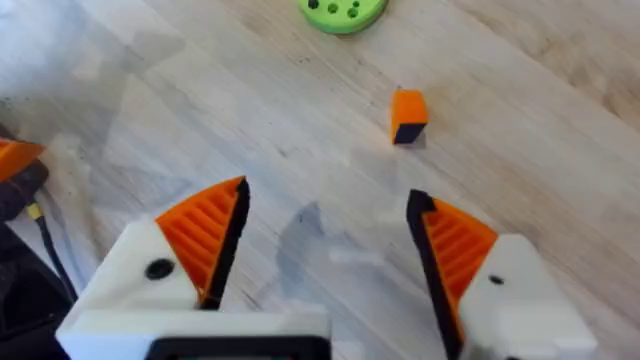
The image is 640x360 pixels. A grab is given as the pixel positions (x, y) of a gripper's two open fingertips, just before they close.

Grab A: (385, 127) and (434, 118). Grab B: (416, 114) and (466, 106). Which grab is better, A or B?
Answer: A

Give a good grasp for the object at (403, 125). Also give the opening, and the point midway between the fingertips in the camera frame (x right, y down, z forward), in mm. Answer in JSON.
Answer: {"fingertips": [[382, 110], [436, 109]], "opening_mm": 40, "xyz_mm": [66, -50, 283]}

